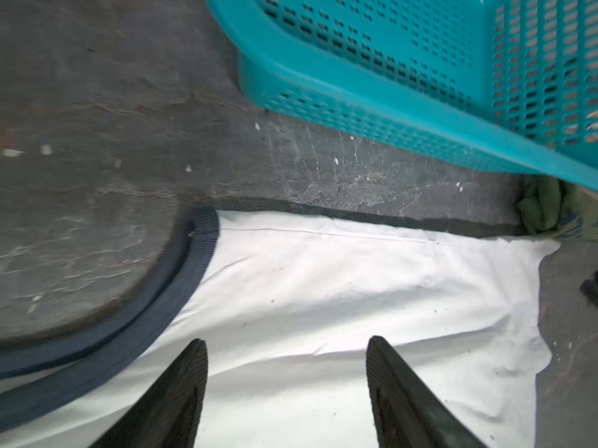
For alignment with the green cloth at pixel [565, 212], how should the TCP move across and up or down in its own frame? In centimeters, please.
33.3 cm right; 4.2 cm down

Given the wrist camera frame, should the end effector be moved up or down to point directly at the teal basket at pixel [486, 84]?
Up

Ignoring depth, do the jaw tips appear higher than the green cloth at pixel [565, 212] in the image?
No

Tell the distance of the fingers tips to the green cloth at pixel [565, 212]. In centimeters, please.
39.4 cm

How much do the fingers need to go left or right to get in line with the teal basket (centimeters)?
22.4 cm right

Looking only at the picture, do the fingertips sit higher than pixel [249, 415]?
Yes

